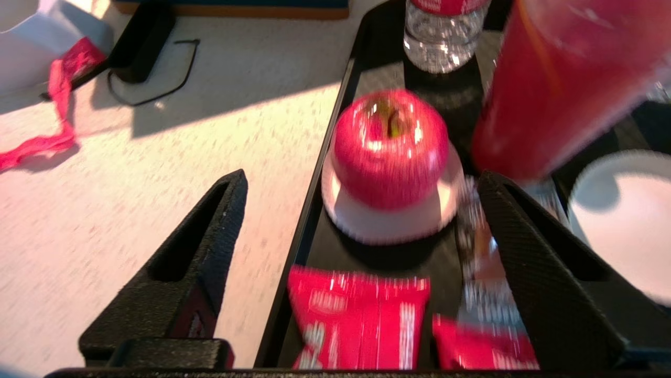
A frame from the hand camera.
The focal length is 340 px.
Input: Can you tell how far point (x=396, y=335) is from the camera?
Output: 20.6 centimeters.
Input: camera to point (x=41, y=311) distance pls
Output: 27.0 centimeters.
Input: depth from camera for point (x=444, y=302)
Output: 23.4 centimeters.
Input: Is distance camera to point (x=83, y=277) smaller than 50 centimeters?
Output: Yes.
Input: For point (x=413, y=313) and point (x=444, y=98), which is farther from the camera?
Output: Point (x=444, y=98).
Input: How far does the camera sit from point (x=381, y=125)?
Output: 21.6 centimeters.
Input: Point (x=444, y=302) from point (x=41, y=311), distance?
Output: 31.1 centimeters.
